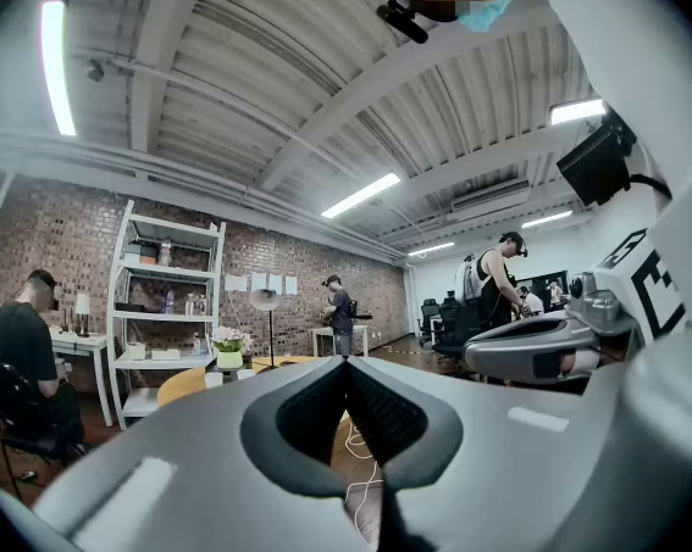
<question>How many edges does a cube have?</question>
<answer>Twelve edges</answer>
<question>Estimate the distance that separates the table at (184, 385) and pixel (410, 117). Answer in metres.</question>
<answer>2.74</answer>
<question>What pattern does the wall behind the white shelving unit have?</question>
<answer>It has a brick pattern in mixed brown tones.</answer>
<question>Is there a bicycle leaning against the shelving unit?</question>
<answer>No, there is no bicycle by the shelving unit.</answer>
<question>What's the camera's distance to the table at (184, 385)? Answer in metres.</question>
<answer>0.58</answer>
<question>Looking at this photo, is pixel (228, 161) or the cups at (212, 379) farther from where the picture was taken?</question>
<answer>pixel (228, 161)</answer>
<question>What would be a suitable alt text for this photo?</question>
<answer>A wide-angle view past a gripper's jaws into a workroom where several people are busy around tables and shelves.</answer>
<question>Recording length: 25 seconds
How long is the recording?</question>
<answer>The recording is 25 seconds long.</answer>
